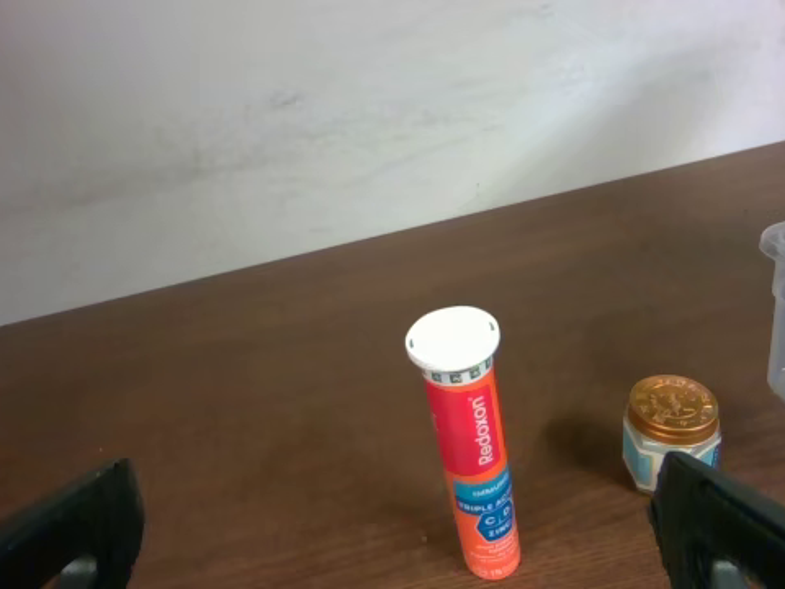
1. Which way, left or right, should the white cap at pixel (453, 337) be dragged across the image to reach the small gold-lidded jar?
right
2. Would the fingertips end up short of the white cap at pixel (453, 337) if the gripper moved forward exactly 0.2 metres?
no
